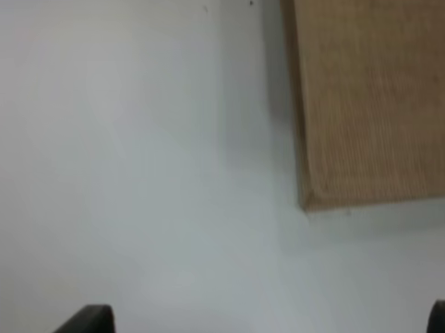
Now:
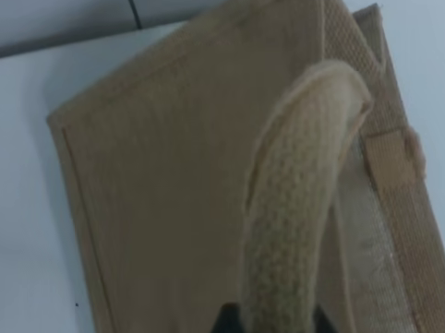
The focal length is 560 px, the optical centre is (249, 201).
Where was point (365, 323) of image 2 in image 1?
out of view
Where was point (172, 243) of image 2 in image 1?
out of view
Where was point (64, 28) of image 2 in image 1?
out of view
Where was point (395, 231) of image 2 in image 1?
out of view
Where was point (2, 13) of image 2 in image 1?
out of view
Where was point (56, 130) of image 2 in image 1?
out of view
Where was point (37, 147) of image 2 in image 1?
out of view
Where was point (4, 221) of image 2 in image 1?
out of view
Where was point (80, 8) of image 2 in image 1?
out of view
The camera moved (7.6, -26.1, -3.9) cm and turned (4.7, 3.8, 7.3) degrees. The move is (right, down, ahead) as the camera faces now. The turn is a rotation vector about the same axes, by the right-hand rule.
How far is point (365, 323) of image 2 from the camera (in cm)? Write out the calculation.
In image 1: out of view, so can't triangulate
Depth by eye ≈ 40.6 cm
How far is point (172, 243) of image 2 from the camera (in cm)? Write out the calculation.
In image 1: out of view, so can't triangulate
Depth by eye ≈ 42.2 cm
